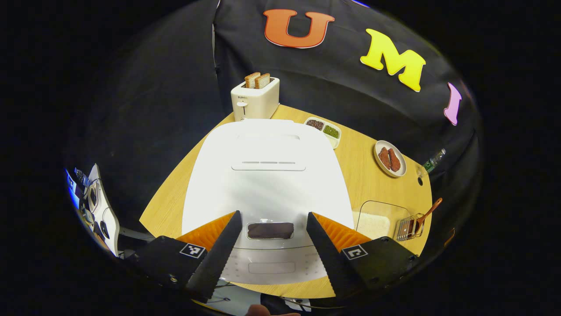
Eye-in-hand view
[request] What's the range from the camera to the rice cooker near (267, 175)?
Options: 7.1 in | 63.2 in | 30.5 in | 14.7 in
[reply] 7.1 in
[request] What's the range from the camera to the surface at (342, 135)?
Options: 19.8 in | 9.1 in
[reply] 19.8 in
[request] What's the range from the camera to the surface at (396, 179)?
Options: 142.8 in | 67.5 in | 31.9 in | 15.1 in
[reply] 15.1 in
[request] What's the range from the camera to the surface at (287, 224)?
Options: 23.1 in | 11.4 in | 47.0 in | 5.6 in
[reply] 5.6 in
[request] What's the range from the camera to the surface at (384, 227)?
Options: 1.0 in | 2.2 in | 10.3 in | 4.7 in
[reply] 10.3 in
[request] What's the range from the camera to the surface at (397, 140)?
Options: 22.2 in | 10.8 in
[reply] 22.2 in
